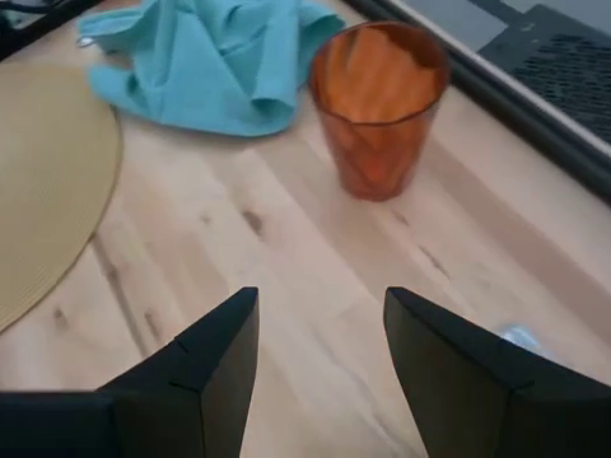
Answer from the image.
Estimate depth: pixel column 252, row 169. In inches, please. 15.1 in
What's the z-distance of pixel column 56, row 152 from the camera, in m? 0.429 m
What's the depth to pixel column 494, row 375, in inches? 2.5 in
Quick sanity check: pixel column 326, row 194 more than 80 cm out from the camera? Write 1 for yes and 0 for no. 0
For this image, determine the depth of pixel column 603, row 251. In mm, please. 308 mm
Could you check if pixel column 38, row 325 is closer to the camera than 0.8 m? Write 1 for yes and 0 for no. 1
